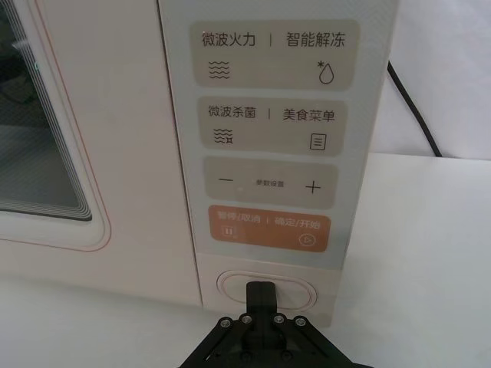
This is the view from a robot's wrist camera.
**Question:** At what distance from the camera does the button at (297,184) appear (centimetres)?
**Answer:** 13.4 cm

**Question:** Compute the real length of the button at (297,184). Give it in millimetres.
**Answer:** 59 mm

